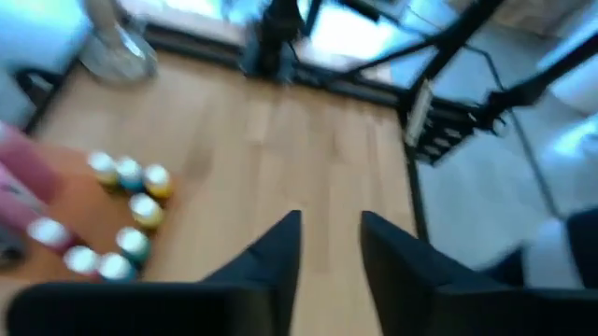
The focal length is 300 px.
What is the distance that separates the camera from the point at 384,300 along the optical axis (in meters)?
0.086

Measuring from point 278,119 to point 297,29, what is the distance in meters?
0.185

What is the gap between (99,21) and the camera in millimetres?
512

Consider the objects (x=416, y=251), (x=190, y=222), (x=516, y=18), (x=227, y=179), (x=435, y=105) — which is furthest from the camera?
(x=516, y=18)

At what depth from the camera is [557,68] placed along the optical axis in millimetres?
679

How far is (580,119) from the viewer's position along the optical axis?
8.998 feet

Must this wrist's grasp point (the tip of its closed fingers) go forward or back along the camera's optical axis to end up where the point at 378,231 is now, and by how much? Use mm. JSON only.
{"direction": "back", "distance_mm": 20}

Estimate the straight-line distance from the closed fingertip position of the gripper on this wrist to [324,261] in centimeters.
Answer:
44.9

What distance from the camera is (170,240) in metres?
0.481

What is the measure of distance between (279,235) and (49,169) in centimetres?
51.5

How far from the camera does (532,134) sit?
2.407 meters

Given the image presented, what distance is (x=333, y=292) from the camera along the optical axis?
0.511 metres

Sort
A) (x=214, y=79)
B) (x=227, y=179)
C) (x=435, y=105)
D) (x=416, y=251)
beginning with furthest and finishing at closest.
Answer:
(x=435, y=105), (x=214, y=79), (x=227, y=179), (x=416, y=251)

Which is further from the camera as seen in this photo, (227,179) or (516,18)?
(516,18)

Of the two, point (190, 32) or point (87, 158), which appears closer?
point (87, 158)

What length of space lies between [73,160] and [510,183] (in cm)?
237.4

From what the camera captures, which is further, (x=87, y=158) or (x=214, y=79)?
(x=214, y=79)

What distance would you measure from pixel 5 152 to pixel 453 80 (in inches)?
107.70

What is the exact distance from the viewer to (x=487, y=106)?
78.9cm

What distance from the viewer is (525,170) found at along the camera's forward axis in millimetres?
2161

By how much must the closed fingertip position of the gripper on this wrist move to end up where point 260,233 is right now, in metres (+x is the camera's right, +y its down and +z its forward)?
(-0.083, 0.090, 0.418)

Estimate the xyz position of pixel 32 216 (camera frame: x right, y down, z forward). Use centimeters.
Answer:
(-36.8, 6.1, 40.8)

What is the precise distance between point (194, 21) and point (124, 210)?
19.51 inches

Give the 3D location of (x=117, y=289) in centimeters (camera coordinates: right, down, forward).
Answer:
(-2.2, 1.4, 3.5)

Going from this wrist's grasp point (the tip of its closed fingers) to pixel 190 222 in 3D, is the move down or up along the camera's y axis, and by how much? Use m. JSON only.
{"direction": "down", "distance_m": 0.067}

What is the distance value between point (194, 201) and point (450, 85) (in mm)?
2462

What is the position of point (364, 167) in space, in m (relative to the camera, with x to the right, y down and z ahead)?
(0.138, -0.008, 0.665)
